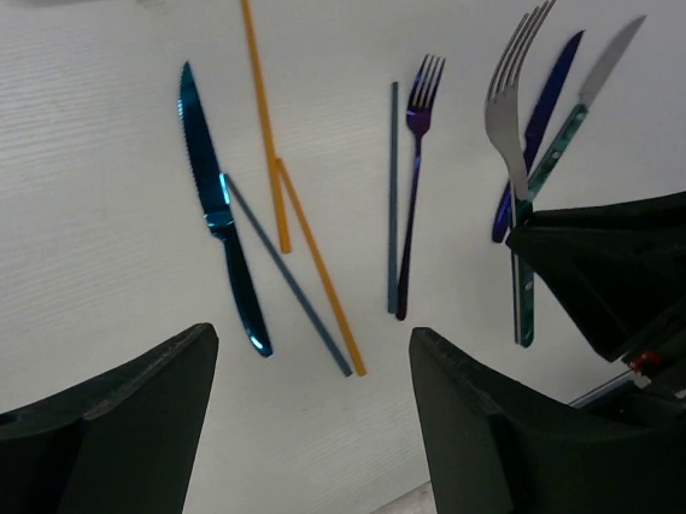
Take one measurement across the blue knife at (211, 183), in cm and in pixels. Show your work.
Actual size: about 19.8 cm
Edges: (182, 76), (256, 348)
Size in the image = sqrt((256 - 182)^2 + (348 - 76)^2) = 282 px
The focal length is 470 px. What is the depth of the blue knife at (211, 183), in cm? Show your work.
Distance = focal length * actual size / size in the image = 470 * 19.8 / 282 = 33.0 cm
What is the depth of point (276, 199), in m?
0.35
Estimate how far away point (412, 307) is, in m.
0.41
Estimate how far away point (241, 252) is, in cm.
34.6
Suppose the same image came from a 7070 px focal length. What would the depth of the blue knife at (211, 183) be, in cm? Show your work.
Distance = focal length * actual size / size in the image = 7070 * 19.8 / 282 = 496.4 cm
